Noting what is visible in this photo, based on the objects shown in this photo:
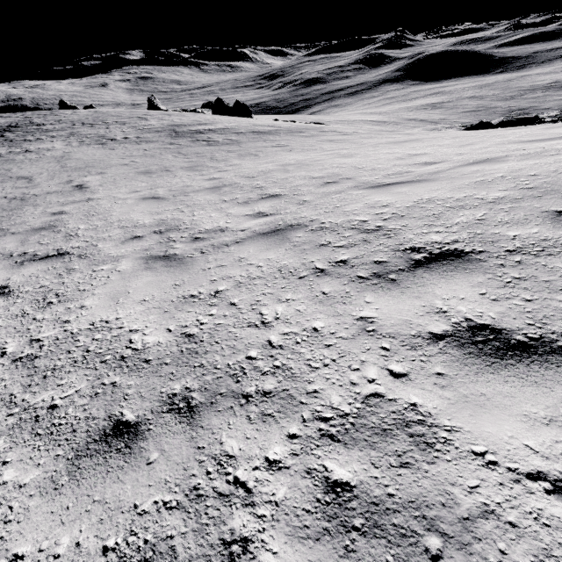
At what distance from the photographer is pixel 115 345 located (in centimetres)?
242

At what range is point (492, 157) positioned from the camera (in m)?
5.29

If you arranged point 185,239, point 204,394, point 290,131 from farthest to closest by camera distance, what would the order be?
1. point 290,131
2. point 185,239
3. point 204,394

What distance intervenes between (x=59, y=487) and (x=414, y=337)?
2.21 metres

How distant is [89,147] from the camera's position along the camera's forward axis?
17.9 m

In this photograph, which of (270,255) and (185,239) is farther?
(185,239)

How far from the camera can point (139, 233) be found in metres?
5.29

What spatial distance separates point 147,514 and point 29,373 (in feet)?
5.99

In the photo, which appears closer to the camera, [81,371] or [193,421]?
[193,421]

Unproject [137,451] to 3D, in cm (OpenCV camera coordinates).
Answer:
(-80, 96, 157)

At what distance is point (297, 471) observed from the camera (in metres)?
1.30

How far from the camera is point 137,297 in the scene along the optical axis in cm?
315

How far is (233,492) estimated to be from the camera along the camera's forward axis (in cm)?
129

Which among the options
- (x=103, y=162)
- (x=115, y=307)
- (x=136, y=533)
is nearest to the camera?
(x=136, y=533)

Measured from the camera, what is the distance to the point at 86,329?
2.72 meters

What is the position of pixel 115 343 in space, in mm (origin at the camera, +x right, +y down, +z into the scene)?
(-1436, 545, 2438)

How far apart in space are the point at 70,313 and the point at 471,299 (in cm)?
383

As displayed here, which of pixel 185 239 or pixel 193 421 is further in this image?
pixel 185 239

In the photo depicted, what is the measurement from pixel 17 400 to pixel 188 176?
8666mm

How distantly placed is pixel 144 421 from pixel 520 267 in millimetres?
2887

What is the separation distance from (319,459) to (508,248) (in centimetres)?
237

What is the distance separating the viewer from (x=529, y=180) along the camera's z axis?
3504 millimetres

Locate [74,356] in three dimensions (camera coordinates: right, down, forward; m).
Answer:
(-1.77, 0.65, 2.40)
